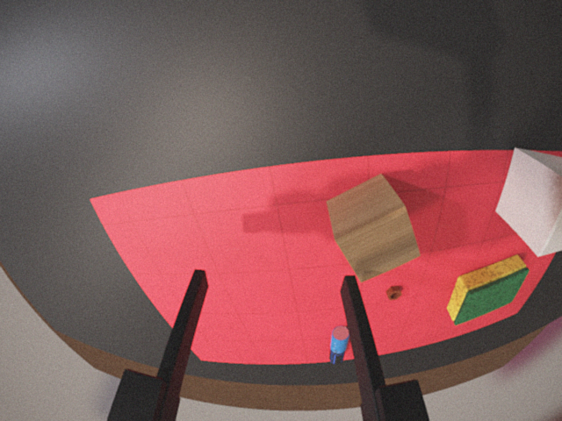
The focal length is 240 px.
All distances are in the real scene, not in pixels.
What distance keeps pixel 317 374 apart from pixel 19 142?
47.6 cm

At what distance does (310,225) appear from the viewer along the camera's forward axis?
0.16 metres

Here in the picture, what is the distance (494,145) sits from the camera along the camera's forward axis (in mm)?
122

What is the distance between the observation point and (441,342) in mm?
265

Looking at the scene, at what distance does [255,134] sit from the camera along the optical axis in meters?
0.13

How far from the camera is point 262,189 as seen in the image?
0.15 metres

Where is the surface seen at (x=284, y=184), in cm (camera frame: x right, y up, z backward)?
(0.2, 1.6, -14.9)

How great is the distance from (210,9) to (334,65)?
74mm

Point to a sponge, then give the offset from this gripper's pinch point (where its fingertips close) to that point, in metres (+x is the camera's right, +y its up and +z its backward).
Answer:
[486, 289], offset (0.195, -0.035, -0.035)

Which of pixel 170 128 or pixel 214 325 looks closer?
pixel 170 128

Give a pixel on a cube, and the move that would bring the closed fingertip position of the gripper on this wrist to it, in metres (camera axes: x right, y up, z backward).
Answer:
(372, 228), offset (0.049, 0.029, 0.011)

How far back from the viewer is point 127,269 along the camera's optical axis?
20.4 cm

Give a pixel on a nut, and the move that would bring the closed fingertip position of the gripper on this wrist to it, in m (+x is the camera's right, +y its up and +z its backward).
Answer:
(394, 295), offset (0.107, -0.039, -0.070)

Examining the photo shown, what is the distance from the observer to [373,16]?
93 mm

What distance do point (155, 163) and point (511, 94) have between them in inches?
9.80

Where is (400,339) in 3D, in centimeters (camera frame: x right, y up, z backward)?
(15.0, -16.2, -25.1)

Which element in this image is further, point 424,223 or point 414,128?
point 424,223

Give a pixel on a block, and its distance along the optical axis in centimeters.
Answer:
[534, 200], 10.3 centimeters

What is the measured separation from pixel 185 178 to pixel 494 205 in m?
0.24

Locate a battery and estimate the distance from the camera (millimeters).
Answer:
(338, 344), 219 millimeters

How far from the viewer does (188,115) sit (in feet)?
0.42

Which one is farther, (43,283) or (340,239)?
(43,283)
